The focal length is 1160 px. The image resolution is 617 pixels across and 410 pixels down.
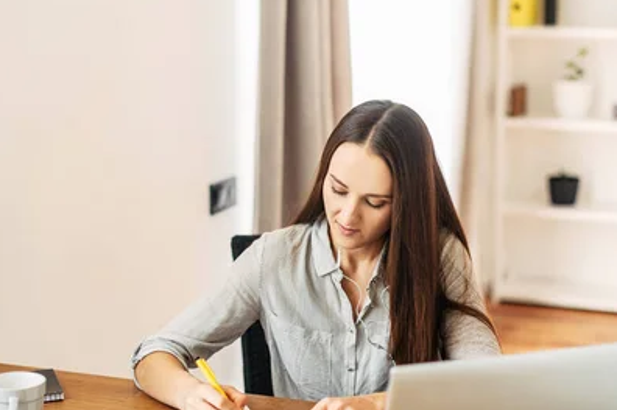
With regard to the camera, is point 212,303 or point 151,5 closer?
point 212,303

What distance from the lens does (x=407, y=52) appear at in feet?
13.4

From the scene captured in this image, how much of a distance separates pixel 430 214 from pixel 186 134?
113cm

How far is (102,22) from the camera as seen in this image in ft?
8.14

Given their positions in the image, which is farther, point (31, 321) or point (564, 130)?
point (564, 130)

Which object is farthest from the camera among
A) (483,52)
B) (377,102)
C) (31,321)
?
(483,52)

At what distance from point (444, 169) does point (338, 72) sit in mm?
1359

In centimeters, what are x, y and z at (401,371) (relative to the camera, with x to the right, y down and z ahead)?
(10, 18, 127)

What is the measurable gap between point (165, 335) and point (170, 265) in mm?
951

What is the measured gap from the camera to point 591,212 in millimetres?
4634

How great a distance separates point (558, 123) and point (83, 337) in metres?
2.65

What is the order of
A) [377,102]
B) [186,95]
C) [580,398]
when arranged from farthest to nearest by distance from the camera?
[186,95] > [377,102] > [580,398]

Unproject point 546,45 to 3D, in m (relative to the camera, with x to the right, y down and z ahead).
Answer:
(0.99, -0.66, 4.82)

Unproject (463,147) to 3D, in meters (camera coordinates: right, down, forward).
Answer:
(0.58, -0.22, 4.32)

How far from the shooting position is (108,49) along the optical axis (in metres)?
2.51

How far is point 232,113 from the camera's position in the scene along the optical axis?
312 cm

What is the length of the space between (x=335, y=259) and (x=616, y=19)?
10.2ft

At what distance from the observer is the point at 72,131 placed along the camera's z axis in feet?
7.86

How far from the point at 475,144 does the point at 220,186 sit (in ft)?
5.42

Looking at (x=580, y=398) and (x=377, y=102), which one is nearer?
(x=580, y=398)

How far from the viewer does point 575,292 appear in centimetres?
478

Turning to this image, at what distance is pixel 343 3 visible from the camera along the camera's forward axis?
3.11m

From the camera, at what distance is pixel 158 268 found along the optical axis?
9.20 feet
